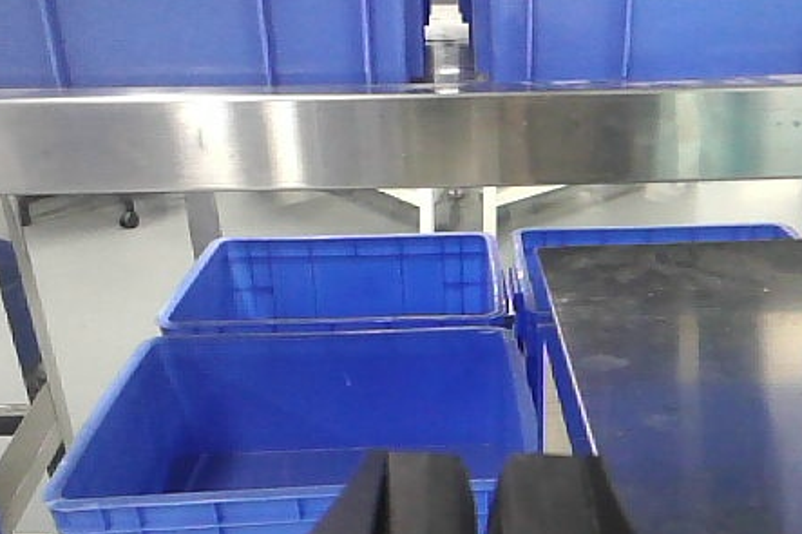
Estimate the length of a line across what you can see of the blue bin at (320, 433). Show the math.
Actual size ≈ 51.9 cm
Edge pixels: (61, 530), (518, 359)
Apparent size = sqrt((518 - 61)^2 + (530 - 359)^2) = 488 px
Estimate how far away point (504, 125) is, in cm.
55.9
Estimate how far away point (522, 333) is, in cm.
112.3
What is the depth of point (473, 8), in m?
0.64
